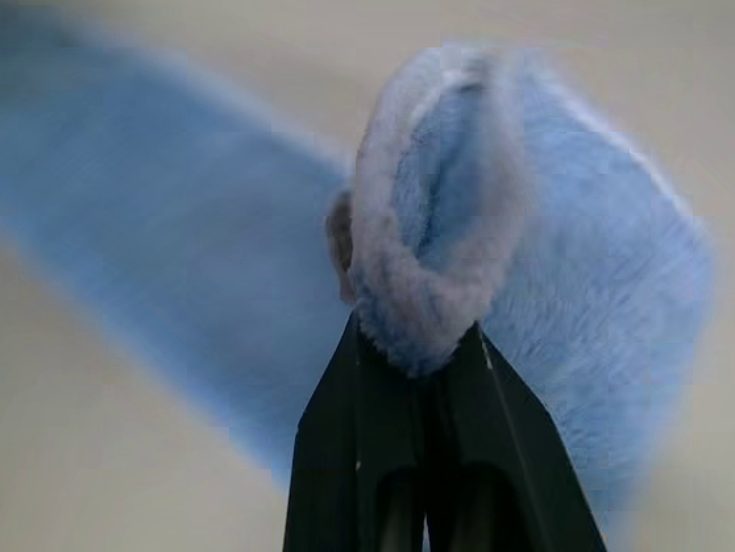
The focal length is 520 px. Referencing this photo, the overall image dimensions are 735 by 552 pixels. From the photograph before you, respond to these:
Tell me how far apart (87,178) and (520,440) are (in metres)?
0.205

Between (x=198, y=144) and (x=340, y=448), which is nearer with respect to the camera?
(x=340, y=448)

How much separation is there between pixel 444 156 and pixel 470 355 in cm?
4.6

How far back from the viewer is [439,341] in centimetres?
6.8

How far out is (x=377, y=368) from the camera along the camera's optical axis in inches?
2.64

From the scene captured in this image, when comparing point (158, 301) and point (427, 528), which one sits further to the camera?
point (158, 301)

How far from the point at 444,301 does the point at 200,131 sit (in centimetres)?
19.3

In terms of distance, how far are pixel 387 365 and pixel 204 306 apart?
4.79 inches

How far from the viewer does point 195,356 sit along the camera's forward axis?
0.541ft

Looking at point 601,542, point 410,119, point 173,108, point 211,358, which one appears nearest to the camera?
point 601,542

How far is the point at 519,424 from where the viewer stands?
6.5 cm

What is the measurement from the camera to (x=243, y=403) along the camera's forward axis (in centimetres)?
15.6

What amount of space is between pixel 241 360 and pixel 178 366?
0.067ft

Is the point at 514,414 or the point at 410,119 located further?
the point at 410,119

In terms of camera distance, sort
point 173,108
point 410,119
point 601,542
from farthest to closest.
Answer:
1. point 173,108
2. point 410,119
3. point 601,542

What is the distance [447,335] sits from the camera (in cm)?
6.8

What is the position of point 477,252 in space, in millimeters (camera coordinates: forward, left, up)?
(80, -17, 4)

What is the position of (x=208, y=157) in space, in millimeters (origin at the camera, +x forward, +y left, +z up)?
(220, 68, 51)

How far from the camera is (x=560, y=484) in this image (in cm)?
6.1

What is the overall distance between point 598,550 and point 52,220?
20.6cm

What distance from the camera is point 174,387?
6.29 inches

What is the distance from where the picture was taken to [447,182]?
99 millimetres

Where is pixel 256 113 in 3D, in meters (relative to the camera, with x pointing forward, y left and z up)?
(0.238, 0.051, 0.075)
